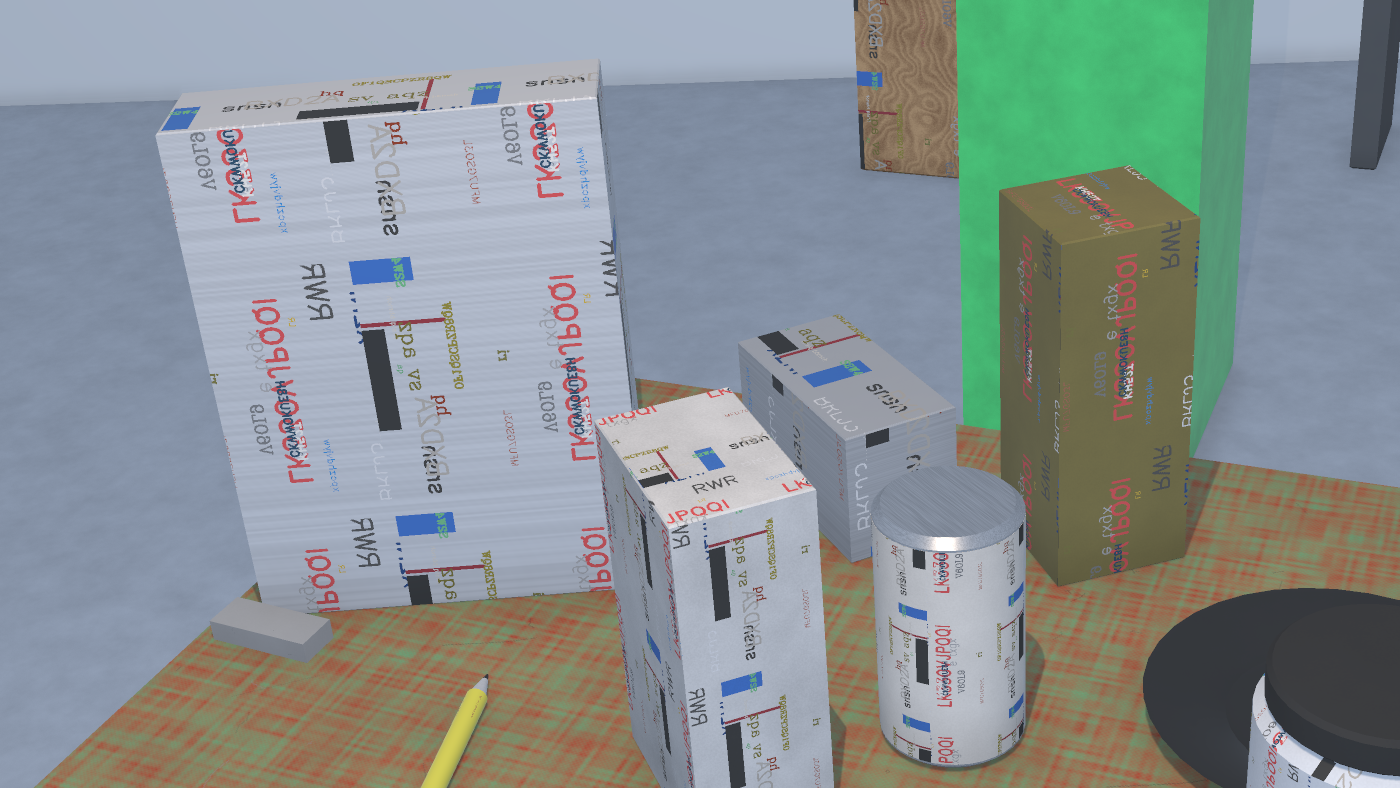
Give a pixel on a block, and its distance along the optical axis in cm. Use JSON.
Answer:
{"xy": [272, 629], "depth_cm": 97.8}

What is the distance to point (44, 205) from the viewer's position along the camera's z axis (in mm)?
3418

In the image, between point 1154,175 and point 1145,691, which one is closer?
point 1145,691

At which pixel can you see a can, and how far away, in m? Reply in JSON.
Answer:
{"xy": [950, 614], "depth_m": 0.815}

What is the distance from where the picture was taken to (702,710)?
30.75 inches

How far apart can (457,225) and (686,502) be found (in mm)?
223

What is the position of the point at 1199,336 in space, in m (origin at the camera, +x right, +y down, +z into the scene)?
(0.591, -0.068, 2.283)

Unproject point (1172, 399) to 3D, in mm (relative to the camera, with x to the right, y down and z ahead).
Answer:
(230, 3, 941)

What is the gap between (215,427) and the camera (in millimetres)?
2638

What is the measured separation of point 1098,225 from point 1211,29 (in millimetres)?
1284

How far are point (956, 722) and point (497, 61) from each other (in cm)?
304.4

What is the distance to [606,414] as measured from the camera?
954mm

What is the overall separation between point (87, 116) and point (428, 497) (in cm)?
310.3

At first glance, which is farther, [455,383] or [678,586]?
[455,383]

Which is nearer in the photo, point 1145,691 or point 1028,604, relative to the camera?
point 1145,691

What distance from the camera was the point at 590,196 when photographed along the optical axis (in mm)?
899

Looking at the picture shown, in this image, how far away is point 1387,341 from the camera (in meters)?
2.586

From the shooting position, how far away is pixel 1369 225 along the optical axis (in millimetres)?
2907

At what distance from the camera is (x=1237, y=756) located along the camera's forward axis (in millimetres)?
837
